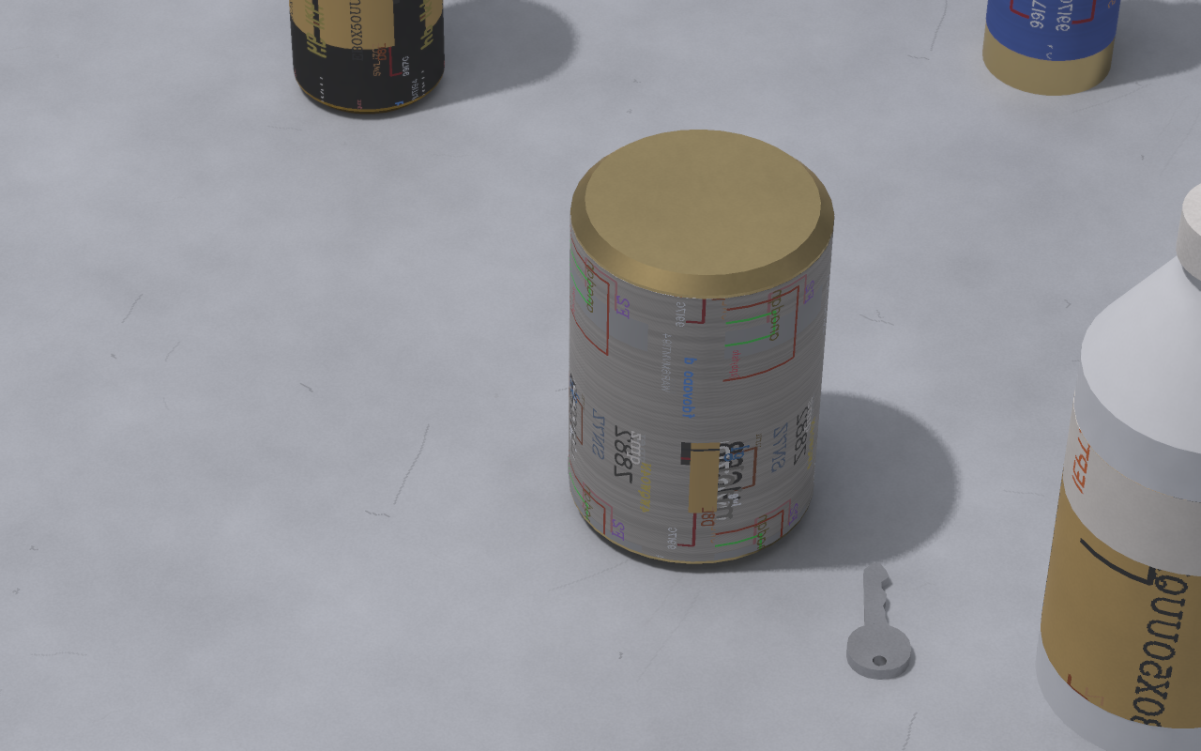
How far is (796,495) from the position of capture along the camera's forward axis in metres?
0.924

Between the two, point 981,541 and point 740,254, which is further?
point 981,541

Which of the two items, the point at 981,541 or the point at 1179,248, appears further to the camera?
the point at 981,541

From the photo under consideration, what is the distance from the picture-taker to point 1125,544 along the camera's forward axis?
82.5 centimetres

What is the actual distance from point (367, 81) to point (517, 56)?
0.217ft

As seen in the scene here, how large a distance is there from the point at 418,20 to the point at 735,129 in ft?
0.378

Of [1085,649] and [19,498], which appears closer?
[1085,649]

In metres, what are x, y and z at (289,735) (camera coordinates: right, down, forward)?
(-0.086, 0.100, 0.875)

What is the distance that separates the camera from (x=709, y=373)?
2.864ft

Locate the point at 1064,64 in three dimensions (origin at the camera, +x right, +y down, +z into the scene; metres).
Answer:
(0.162, -0.108, 1.096)

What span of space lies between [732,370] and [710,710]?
9.6cm

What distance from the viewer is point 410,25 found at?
1069mm

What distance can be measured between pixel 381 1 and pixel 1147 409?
0.360 metres

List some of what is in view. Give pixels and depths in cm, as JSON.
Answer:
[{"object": "can", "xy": [696, 344], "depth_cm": 86.6}]

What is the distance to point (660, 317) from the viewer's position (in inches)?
33.94

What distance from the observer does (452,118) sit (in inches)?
42.94

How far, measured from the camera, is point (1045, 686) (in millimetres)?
886

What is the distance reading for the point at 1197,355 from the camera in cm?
79.2
